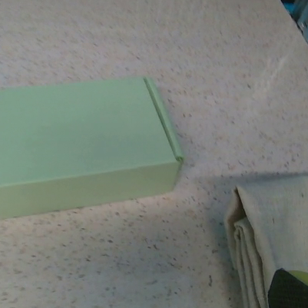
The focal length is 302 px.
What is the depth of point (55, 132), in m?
0.24
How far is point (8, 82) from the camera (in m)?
0.33
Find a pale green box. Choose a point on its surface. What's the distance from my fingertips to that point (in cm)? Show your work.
Where the fingertips would meet: pixel (123, 286), depth ≈ 9.3 cm
Pale green box: pixel (76, 143), depth ≈ 23.3 cm
Ahead = object depth − fingertip depth = 23.3 − 9.3 = 14.0 cm
Right of the fingertips ≈ -3.5 cm
Down from the fingertips ≈ -5.9 cm
Distance = √(ahead² + right² + down²) = √(14.0² + (-3.5)² + (-5.9)²) = 15.6 cm
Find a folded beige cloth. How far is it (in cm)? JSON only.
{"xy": [303, 241], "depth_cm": 19.3}
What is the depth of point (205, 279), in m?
0.22
